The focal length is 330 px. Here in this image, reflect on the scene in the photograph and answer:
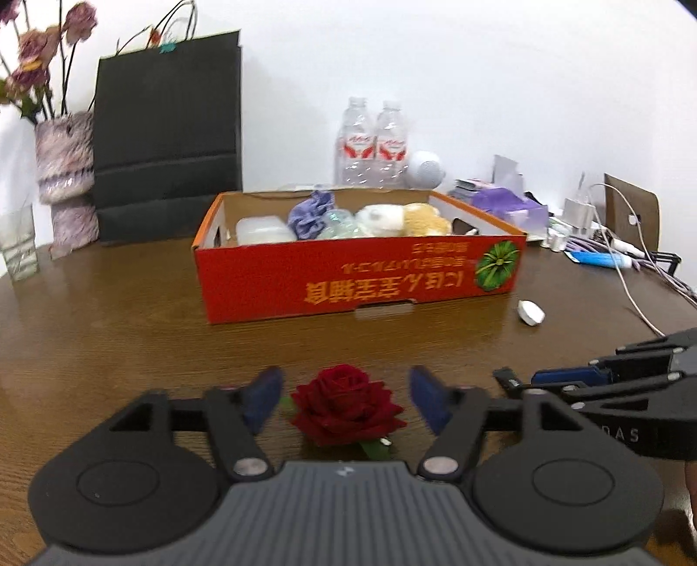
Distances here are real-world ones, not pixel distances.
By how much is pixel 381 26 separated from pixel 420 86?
0.151m

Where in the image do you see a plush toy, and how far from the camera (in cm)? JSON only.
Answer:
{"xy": [410, 220], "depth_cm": 41.1}

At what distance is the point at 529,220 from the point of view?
47.2 centimetres

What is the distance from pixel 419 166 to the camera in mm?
567

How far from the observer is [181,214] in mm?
447

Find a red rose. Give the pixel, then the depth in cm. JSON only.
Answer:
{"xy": [344, 405], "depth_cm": 13.7}

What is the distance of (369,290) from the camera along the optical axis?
0.925ft

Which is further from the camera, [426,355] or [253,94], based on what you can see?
[253,94]

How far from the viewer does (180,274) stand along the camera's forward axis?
0.345m

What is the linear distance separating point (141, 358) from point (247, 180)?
438 millimetres

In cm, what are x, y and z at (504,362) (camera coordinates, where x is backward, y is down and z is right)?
(-23.2, 5.6, 12.4)

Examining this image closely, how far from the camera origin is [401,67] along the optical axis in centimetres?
52.2

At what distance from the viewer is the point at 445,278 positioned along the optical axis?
29.9 centimetres

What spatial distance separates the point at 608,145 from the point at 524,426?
115.2 centimetres

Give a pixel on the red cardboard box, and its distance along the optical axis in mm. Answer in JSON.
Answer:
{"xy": [349, 283], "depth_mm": 272}

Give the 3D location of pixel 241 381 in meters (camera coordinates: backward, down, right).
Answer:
(-0.205, 0.060, -0.071)

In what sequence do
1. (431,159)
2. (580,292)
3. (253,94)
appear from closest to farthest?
(580,292), (253,94), (431,159)

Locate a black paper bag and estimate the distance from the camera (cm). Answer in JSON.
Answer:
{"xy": [170, 131], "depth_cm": 38.9}

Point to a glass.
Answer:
(18,244)

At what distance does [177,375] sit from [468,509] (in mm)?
214

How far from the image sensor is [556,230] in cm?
53.6

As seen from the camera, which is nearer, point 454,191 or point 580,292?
point 580,292
